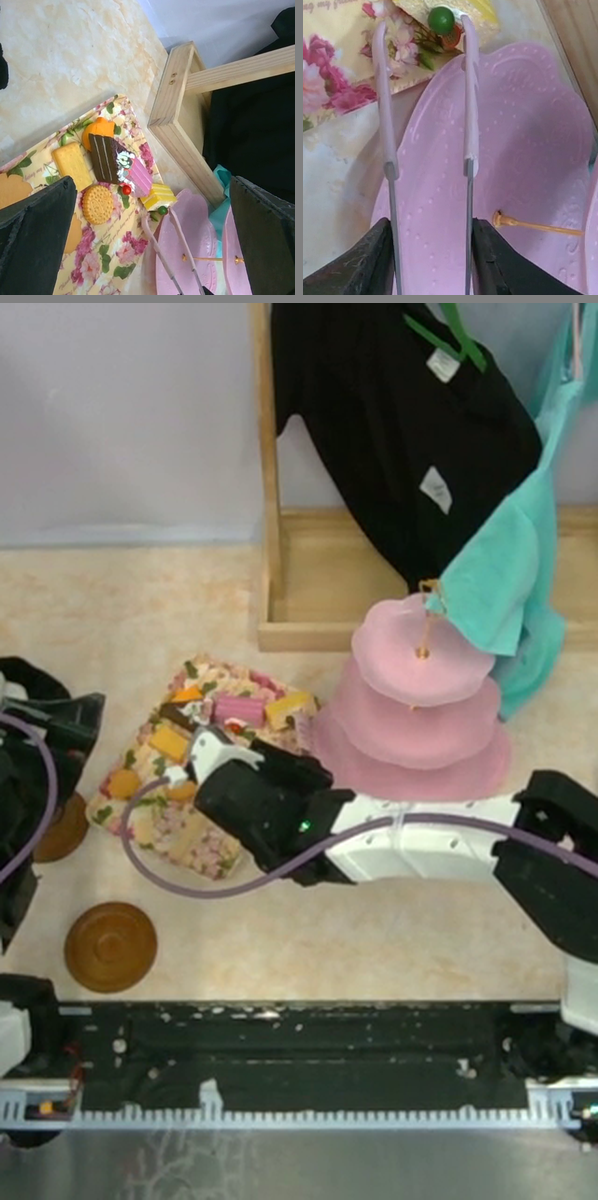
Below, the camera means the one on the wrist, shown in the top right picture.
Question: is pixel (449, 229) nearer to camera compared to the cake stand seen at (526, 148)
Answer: yes

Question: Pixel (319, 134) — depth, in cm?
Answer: 20.7 centimetres

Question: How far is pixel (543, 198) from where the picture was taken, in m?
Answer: 0.356 metres

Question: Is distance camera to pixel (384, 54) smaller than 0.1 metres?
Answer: no

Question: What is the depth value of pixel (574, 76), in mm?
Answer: 381 millimetres

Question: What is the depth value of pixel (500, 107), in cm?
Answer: 30.6 centimetres

